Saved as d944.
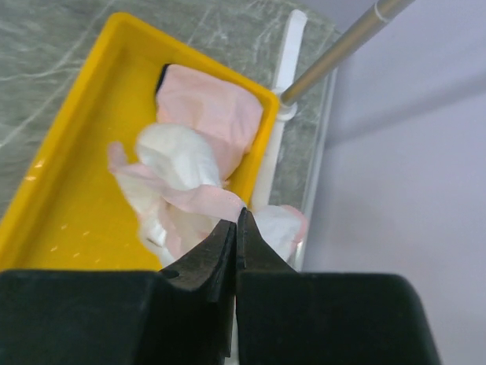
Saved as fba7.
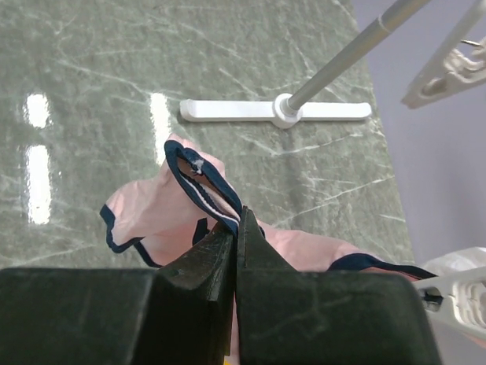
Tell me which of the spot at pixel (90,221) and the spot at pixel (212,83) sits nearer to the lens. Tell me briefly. The spot at pixel (90,221), it seems.
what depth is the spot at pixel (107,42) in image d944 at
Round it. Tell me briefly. Maybe 37 centimetres.
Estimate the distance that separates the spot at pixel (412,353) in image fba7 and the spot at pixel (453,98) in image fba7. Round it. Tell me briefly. Roughly 61 centimetres in a straight line.
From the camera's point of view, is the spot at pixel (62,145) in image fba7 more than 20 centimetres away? Yes.
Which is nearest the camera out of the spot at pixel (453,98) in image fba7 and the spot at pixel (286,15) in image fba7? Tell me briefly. the spot at pixel (453,98) in image fba7
